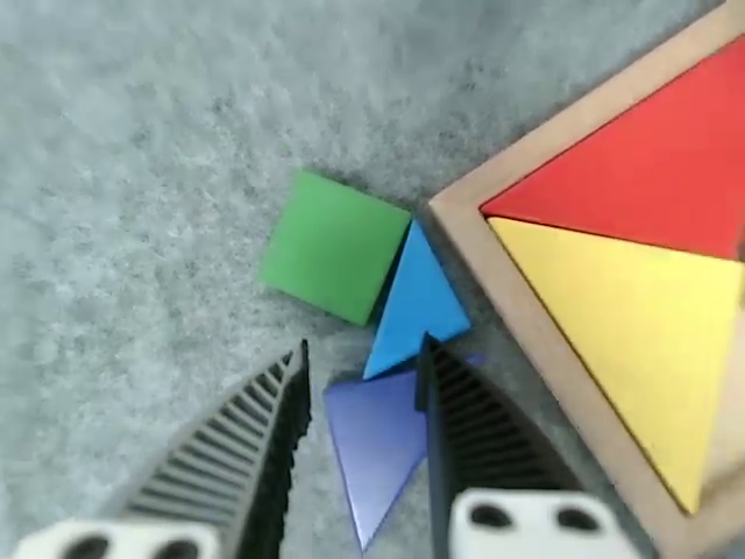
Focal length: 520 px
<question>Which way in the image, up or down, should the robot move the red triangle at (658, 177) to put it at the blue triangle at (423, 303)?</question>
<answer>down</answer>
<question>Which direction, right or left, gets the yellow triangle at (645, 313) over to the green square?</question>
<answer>left</answer>
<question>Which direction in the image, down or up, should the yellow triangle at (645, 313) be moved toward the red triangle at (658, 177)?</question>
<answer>up</answer>
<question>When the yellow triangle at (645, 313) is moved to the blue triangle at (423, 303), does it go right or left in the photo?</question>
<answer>left</answer>
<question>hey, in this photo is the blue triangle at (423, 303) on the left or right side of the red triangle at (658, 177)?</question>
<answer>left</answer>
